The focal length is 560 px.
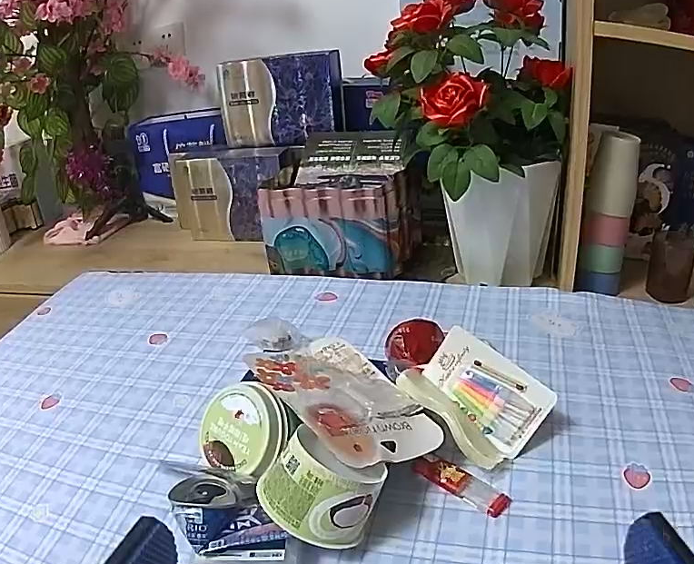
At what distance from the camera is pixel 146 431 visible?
0.515 metres

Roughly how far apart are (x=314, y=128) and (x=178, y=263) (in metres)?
0.332

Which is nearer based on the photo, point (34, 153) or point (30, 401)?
point (30, 401)

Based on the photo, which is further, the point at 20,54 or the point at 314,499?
the point at 20,54

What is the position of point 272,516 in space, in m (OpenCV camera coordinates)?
(-0.052, 0.155, 0.351)

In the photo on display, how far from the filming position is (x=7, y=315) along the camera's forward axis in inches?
41.85

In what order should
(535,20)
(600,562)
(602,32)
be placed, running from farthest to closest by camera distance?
(535,20)
(602,32)
(600,562)

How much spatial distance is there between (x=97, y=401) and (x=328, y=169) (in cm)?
50.6

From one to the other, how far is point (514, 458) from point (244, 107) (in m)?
0.752

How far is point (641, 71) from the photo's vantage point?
825 mm

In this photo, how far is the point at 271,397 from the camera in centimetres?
44.2

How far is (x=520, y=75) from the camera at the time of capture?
66.7 centimetres

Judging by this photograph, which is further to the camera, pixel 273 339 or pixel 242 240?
pixel 242 240

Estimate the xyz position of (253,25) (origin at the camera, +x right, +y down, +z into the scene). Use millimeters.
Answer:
(-196, -525, 1050)

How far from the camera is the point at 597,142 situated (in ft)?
2.146

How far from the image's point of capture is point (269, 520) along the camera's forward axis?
0.363 meters

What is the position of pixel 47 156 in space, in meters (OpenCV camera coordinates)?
(-0.717, -0.321, 1.188)

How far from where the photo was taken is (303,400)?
16.71 inches

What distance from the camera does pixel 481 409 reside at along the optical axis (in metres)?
0.453

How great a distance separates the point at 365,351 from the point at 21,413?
0.409m

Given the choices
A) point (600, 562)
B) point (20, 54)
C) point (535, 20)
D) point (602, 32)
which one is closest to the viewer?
point (600, 562)

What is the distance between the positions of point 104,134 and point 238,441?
981 mm

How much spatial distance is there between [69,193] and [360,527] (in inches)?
43.21
